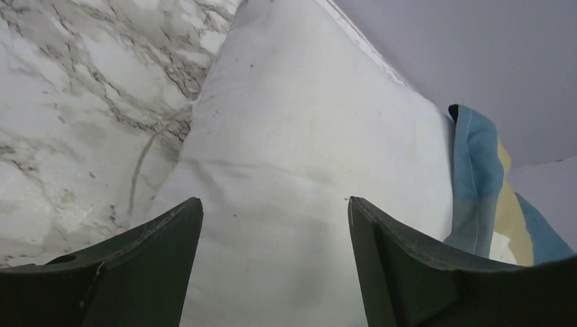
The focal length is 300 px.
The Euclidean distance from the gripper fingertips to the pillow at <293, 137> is 2.1 inches.
